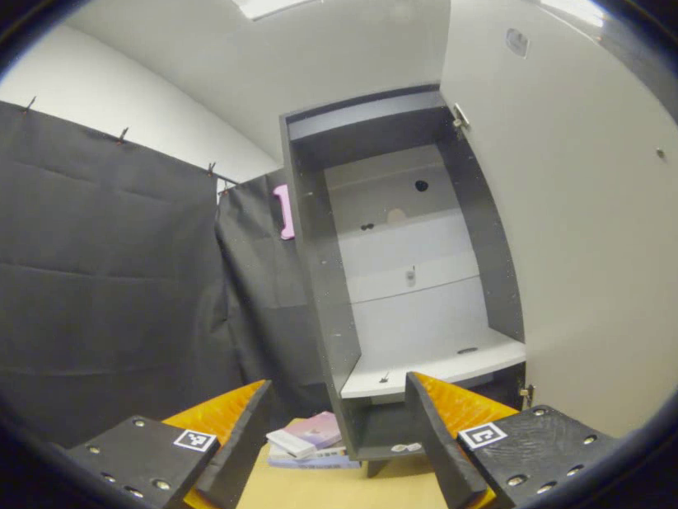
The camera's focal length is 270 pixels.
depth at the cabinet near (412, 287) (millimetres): 690
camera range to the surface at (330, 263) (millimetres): 605
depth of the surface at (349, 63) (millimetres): 1653
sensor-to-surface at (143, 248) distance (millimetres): 869
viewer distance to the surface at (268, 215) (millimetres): 1296
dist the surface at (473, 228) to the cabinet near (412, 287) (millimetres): 243
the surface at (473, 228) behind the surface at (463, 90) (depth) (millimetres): 269
